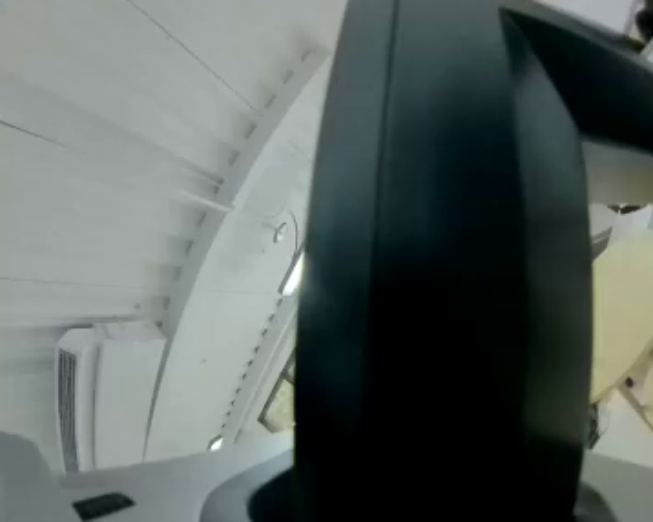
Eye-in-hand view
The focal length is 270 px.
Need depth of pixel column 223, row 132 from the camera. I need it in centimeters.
Approx. 176.7 centimeters
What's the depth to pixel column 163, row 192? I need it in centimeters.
Approx. 167.5 centimeters
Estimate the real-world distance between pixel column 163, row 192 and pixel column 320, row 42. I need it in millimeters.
Approx. 1401 millimeters
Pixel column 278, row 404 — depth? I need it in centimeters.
Approx. 374.7 centimeters
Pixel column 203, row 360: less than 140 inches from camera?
Yes
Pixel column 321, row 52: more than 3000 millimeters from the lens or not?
No
